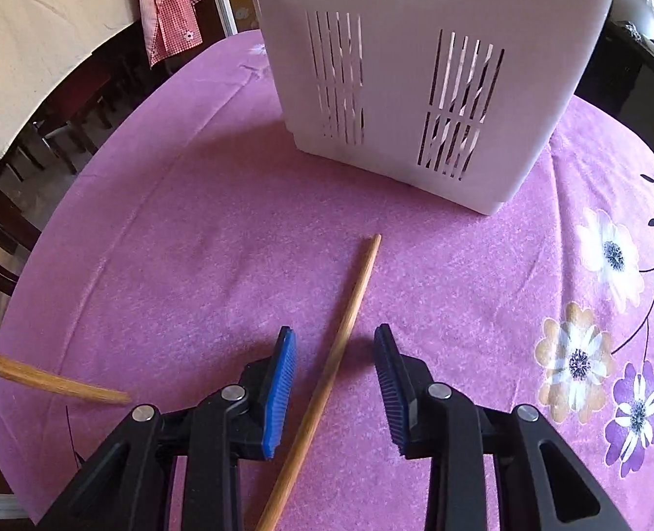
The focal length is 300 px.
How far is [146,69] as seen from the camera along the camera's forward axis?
1436 millimetres

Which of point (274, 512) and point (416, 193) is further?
point (416, 193)

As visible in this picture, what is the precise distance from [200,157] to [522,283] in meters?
0.218

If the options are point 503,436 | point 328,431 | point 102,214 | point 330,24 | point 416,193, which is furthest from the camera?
point 102,214

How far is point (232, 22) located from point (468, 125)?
114.2 centimetres

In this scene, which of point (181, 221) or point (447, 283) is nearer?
point (447, 283)

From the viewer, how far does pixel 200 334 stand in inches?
5.36

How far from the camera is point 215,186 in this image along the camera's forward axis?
0.176 m

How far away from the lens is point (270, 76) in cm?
23.2

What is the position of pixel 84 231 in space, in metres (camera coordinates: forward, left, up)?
(0.176, 0.188, 0.026)

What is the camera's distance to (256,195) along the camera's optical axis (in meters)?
0.169

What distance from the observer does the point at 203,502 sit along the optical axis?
0.137 feet

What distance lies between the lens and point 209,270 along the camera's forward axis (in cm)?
15.1

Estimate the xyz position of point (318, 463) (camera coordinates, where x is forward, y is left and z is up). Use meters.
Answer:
(0.107, 0.004, -0.084)

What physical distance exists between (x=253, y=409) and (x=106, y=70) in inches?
75.46

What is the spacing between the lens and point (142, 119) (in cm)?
23.1

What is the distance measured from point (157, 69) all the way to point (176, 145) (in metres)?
2.031
